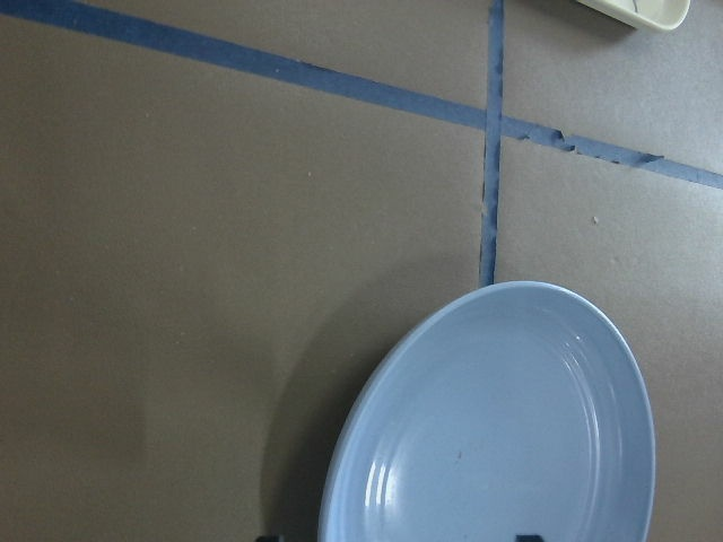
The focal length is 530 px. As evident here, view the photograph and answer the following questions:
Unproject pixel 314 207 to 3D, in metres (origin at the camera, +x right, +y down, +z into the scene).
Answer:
(-0.019, -0.028, 0.216)

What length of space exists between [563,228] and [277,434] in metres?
0.188

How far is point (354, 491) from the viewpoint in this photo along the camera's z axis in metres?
0.209

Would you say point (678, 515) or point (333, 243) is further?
point (678, 515)

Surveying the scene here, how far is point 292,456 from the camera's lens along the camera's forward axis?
0.692 ft

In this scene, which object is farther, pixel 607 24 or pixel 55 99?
pixel 607 24

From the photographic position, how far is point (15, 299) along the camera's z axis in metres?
0.166

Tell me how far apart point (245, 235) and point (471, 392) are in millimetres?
130

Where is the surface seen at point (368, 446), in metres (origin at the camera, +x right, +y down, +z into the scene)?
(0.003, 0.070, 0.214)

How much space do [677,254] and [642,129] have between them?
0.280 ft

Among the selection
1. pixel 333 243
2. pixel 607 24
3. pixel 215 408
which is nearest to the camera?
pixel 215 408

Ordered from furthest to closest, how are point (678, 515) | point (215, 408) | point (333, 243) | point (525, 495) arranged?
point (678, 515)
point (525, 495)
point (333, 243)
point (215, 408)

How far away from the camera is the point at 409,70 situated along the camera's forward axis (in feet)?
0.784

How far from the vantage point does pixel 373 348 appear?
0.752 ft

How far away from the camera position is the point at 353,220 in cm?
22.5

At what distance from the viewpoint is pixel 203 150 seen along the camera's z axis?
0.194 m

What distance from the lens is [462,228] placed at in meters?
0.254

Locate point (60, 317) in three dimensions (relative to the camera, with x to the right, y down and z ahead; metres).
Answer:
(-0.099, 0.014, 0.172)

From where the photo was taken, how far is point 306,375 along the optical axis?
0.702 feet

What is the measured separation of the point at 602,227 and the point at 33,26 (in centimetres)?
28.6

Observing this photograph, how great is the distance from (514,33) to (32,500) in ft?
0.948

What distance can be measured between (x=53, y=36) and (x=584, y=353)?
273 millimetres

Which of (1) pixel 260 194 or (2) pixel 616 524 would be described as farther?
(2) pixel 616 524
